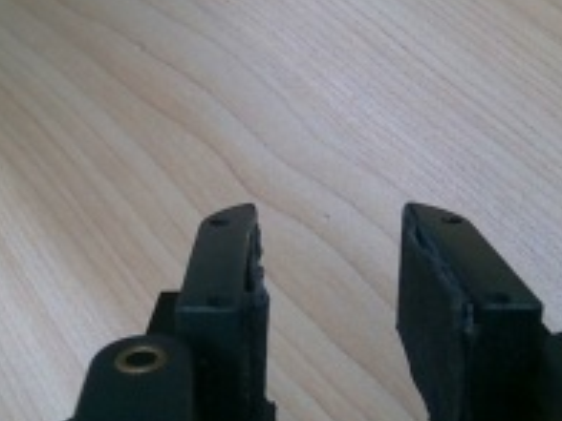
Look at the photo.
Q1. When you look at this picture and think about how far things are from the camera, which would you say is nearer, the spot at pixel (379, 87) or the spot at pixel (377, 376)?
A1. the spot at pixel (377, 376)

Q2. Is it more than 9 cm from the camera to the spot at pixel (113, 359)?
A2. no

Q3. Need the closer of the spot at pixel (497, 310) and the spot at pixel (213, 144) to the camera.
A3. the spot at pixel (497, 310)

Q4. Measure how far the spot at pixel (285, 52) and the spot at pixel (497, 310) are from each other.
A4. 15.5 cm

